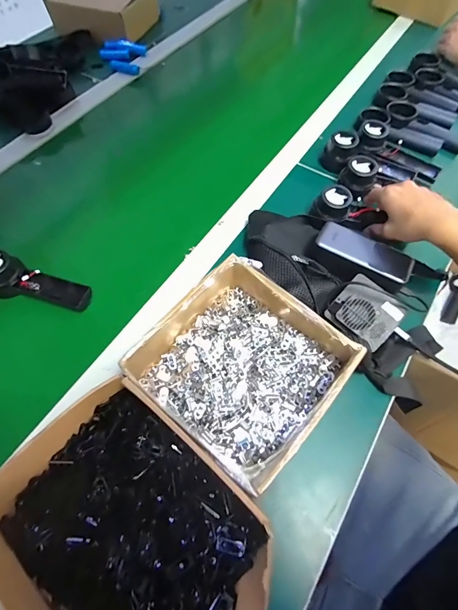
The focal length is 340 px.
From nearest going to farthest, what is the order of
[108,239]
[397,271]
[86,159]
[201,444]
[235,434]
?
[201,444]
[235,434]
[397,271]
[86,159]
[108,239]

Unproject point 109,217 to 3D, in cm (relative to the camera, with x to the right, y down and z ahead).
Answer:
(-44.0, -32.3, 124.4)

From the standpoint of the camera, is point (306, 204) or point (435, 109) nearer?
point (306, 204)

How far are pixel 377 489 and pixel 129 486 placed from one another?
37.4 centimetres

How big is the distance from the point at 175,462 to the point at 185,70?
128.5cm

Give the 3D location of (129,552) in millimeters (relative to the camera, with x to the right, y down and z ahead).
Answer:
(-96, 239, 325)

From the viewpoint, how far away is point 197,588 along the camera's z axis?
0.31 m

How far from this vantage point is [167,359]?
0.43m

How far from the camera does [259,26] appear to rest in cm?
112.3

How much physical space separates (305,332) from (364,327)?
7.3 centimetres

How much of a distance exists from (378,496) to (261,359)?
11.69 inches

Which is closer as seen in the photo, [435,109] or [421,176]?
[421,176]

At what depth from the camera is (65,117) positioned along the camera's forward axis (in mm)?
710

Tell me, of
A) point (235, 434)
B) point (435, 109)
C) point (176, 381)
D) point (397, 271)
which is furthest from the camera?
point (435, 109)

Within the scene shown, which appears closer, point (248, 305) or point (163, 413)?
point (163, 413)

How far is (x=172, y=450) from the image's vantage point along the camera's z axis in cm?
36.4

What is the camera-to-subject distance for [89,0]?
815mm

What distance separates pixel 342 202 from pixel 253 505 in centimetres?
43.6

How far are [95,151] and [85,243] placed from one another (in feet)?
1.06

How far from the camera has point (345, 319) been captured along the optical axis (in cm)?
41.2

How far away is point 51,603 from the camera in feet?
1.04

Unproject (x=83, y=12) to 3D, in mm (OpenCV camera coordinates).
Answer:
(-353, -709, 816)

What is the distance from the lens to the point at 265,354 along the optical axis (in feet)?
1.40
